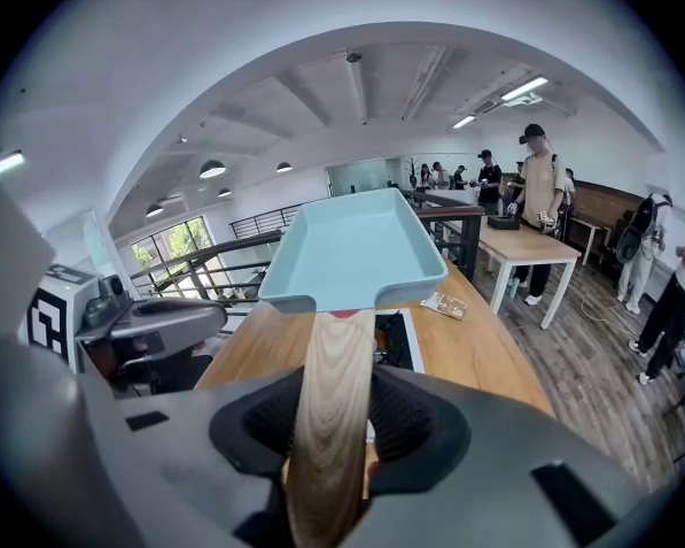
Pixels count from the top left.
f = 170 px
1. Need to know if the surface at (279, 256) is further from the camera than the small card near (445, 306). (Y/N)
N.
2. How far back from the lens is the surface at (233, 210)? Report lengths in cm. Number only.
640.8
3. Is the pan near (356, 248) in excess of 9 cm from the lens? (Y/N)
Y.
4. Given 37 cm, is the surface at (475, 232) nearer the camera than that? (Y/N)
N.
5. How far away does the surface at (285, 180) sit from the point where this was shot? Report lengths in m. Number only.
5.905
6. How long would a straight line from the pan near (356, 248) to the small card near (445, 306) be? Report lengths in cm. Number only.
50.5
